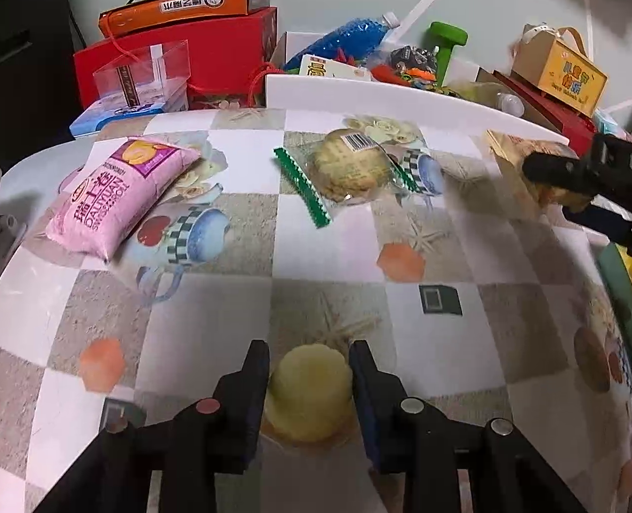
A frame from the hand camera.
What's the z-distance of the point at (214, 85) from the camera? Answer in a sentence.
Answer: The point at (214, 85) is at a depth of 14.0 inches.
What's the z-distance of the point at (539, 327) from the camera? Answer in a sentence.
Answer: The point at (539, 327) is at a depth of 6.0 inches.
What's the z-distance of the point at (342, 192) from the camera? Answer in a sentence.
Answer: The point at (342, 192) is at a depth of 7.4 inches.
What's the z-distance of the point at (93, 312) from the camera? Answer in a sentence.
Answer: The point at (93, 312) is at a depth of 5.2 inches.
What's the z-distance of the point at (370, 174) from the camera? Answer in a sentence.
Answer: The point at (370, 174) is at a depth of 7.4 inches.
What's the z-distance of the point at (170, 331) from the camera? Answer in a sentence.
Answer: The point at (170, 331) is at a depth of 5.2 inches.
